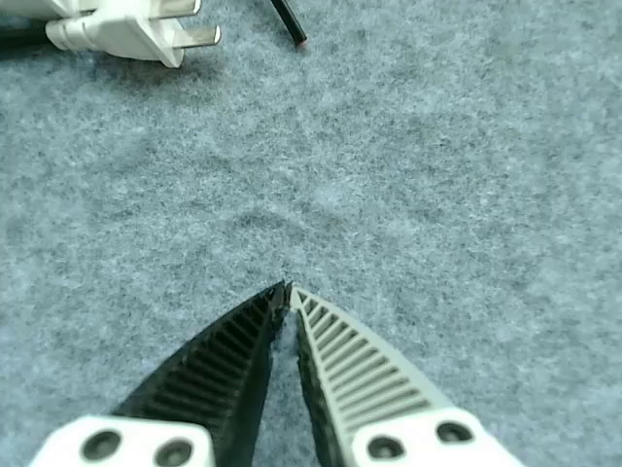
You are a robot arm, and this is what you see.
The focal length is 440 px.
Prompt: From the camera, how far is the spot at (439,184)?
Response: 127 millimetres

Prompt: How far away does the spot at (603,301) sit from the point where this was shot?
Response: 125 millimetres

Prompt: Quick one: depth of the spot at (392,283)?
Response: 127 millimetres

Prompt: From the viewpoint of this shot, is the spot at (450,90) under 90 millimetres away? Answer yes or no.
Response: no

